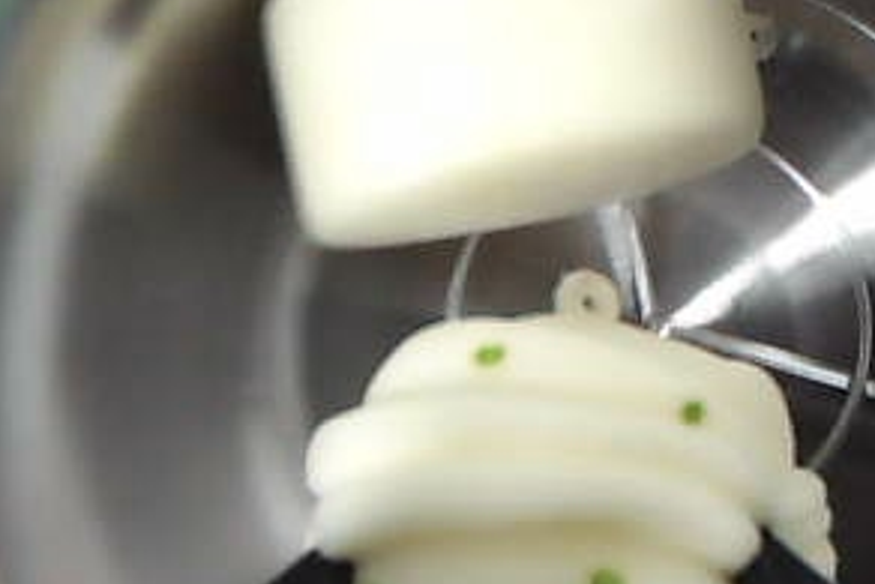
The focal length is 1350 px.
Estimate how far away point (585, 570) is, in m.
0.10
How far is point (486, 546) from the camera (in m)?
0.11
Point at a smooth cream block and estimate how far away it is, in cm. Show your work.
Pixel: (531, 55)
Edge pixels: (276, 103), (741, 14)
Size in the image = sqrt((741 - 276)**2 + (103 - 14)**2) = 473 px
Physical size ~ 6.0 cm
Distance = focal length * physical size / size in the image = 1350 * 6.0 / 473 = 17.1 cm
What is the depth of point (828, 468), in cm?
19.6
